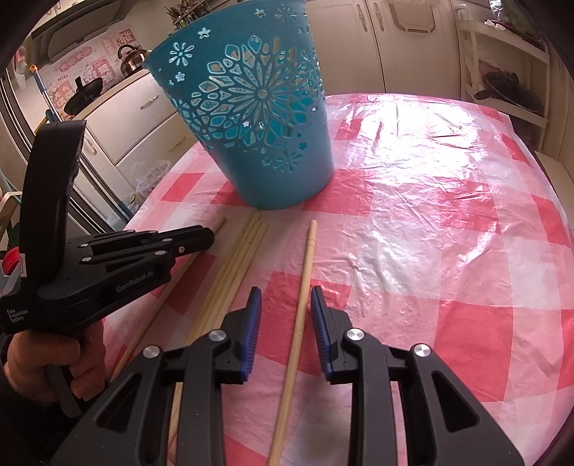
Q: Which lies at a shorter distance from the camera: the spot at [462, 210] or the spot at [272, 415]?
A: the spot at [272, 415]
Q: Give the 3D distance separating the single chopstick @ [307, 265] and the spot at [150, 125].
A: 138.8 cm
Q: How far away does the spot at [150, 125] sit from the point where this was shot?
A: 99.4 cm
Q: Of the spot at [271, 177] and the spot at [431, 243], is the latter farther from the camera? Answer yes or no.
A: no
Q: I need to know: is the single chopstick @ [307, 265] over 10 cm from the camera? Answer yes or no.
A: yes
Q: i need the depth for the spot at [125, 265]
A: 10.4 cm
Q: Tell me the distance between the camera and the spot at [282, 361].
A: 10.6 cm
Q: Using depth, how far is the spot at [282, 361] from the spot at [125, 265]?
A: 10.7 cm
